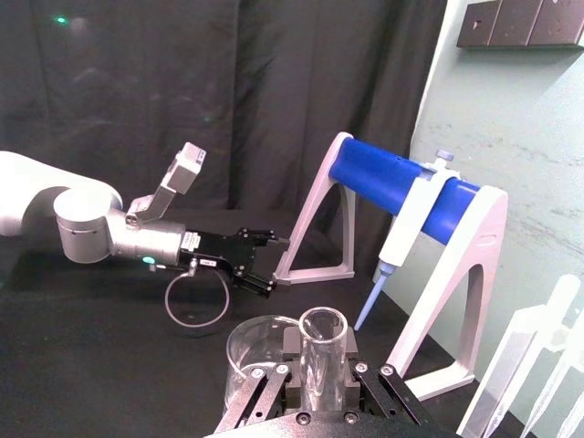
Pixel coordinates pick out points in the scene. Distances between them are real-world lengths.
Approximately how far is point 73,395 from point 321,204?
780mm

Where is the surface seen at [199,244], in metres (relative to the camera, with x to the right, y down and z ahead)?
(-0.123, 0.032, 0.481)

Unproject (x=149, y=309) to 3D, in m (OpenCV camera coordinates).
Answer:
(-0.210, 0.133, 0.528)

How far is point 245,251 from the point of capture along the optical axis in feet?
1.623

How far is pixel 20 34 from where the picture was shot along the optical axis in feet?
2.250

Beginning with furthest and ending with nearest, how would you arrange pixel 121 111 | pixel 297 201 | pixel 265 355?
1. pixel 297 201
2. pixel 121 111
3. pixel 265 355

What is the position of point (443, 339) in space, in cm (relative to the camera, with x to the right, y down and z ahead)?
(40.3, 31.9, 94.9)

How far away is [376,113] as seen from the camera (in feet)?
3.140

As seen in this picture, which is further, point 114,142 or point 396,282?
point 396,282

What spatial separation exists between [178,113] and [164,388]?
0.617 metres

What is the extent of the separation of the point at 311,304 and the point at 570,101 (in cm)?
60.0

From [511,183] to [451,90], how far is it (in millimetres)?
287

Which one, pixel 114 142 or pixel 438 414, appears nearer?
pixel 438 414

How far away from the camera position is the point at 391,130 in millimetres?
970

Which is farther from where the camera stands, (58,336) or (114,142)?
(114,142)

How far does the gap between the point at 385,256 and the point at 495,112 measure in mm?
581

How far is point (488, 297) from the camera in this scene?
424 mm

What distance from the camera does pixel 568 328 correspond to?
294 millimetres

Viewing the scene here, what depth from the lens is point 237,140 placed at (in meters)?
0.909

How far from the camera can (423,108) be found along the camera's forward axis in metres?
0.979

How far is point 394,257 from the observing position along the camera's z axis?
412 millimetres

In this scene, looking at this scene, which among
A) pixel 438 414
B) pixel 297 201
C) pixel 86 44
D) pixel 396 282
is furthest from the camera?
pixel 396 282

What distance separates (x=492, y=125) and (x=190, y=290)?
0.727m
